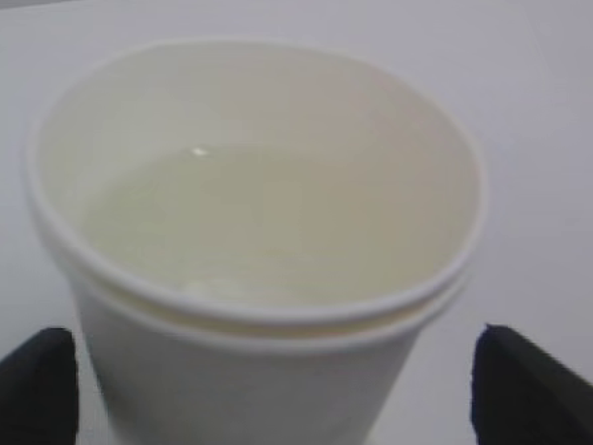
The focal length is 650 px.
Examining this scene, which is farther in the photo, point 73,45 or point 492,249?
point 73,45

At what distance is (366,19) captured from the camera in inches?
14.00

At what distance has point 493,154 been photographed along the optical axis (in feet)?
0.857

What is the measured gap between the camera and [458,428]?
0.162 metres

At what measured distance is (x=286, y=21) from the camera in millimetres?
344

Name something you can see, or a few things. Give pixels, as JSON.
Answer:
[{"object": "cup", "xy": [257, 292]}]

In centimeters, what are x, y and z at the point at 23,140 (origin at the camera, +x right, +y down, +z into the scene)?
(-10.1, -3.1, 23.8)

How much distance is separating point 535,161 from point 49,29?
0.752 feet

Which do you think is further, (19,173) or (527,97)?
(527,97)

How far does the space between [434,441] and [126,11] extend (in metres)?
0.269

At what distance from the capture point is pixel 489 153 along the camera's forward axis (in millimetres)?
262

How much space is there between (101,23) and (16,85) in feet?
0.234

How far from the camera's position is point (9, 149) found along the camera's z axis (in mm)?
233

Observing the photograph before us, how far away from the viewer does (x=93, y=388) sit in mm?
161

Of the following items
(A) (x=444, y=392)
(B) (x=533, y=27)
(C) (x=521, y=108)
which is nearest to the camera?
(A) (x=444, y=392)

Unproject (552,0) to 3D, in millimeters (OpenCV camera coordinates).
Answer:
(154, -134, 403)

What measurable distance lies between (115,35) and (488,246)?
0.672 ft

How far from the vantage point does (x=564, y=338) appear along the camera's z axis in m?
0.189
